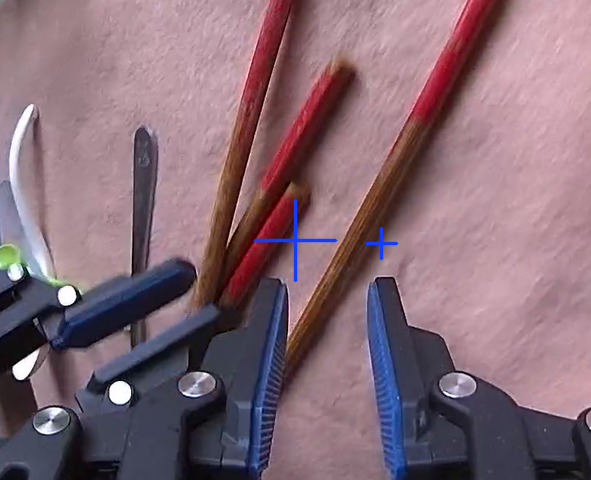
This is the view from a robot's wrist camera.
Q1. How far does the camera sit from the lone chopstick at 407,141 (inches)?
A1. Around 4.9 inches.

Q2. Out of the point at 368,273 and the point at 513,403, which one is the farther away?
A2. The point at 368,273.

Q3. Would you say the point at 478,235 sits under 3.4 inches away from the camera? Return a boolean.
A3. False

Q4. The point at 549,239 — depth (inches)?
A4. Around 4.3 inches.

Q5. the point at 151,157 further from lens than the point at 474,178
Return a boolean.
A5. True

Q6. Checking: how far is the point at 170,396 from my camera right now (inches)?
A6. Around 3.2 inches.

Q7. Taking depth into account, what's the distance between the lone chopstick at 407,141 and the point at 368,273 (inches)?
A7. Around 1.6 inches.

